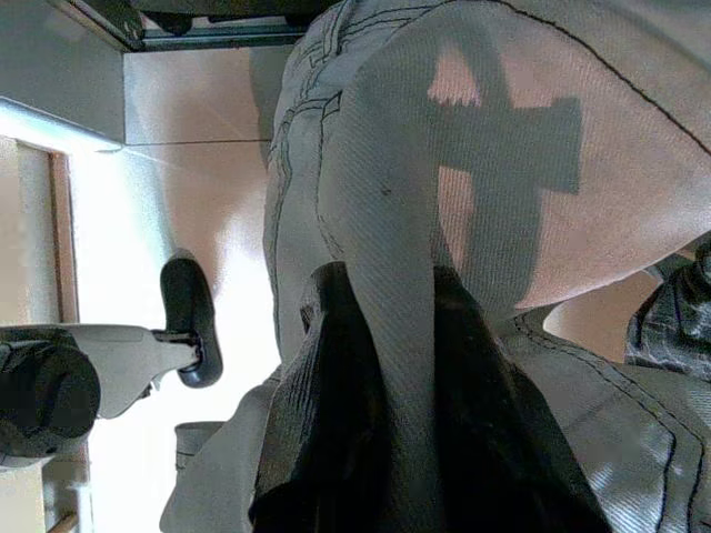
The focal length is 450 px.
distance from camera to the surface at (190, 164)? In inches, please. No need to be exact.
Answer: Approximately 25 in.
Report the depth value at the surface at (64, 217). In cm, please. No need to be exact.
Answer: Approximately 64 cm.
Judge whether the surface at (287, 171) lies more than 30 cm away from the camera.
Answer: No.
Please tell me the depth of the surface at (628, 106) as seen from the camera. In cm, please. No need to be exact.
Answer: Approximately 10 cm.
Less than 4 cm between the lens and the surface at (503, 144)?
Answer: No.
